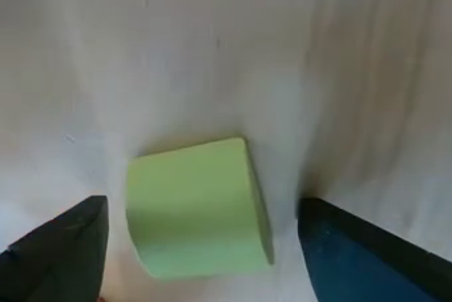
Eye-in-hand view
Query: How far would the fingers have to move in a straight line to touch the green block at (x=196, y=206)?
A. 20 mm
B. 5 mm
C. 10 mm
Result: A.
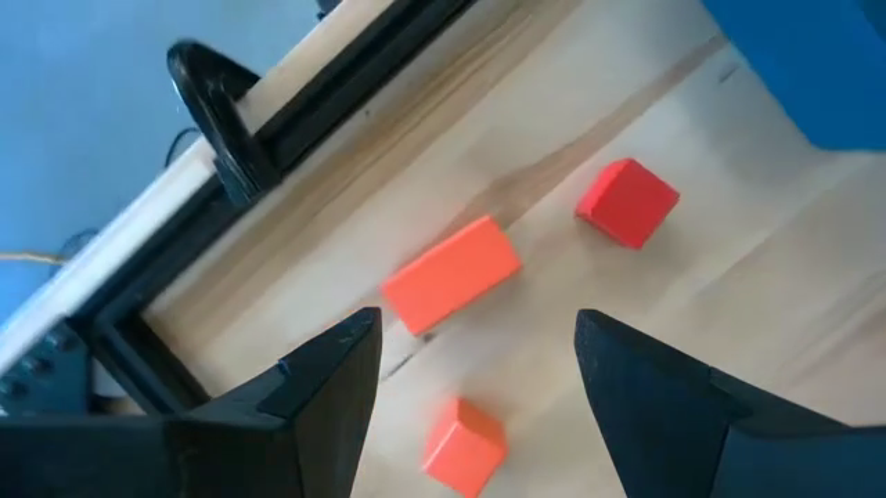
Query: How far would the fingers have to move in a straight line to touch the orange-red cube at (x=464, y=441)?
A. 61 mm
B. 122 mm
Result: B.
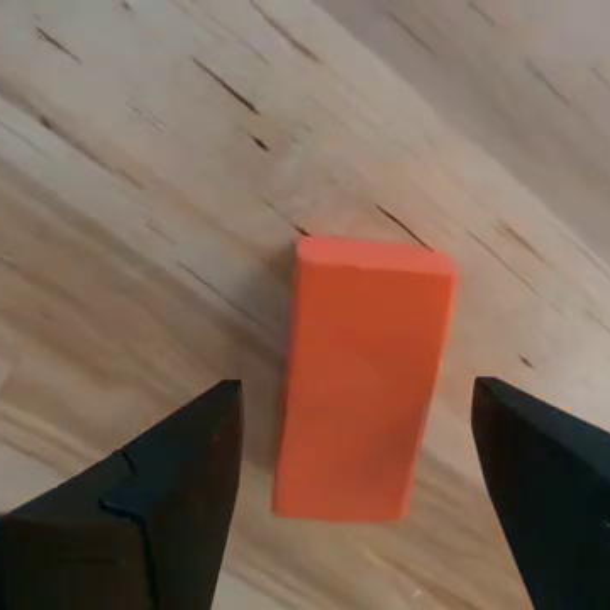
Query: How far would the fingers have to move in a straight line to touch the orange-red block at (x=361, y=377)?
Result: 7 mm
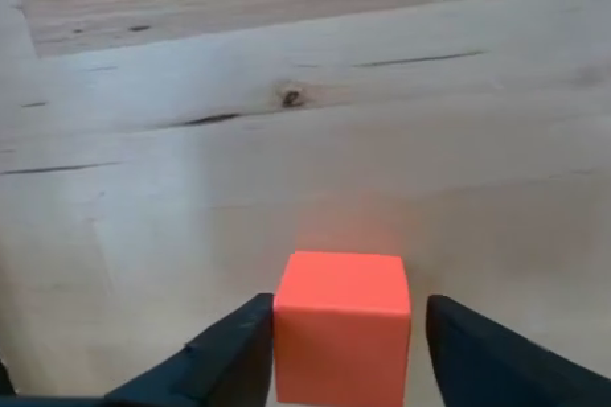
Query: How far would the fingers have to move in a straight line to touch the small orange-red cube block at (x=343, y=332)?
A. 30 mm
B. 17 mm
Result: B.
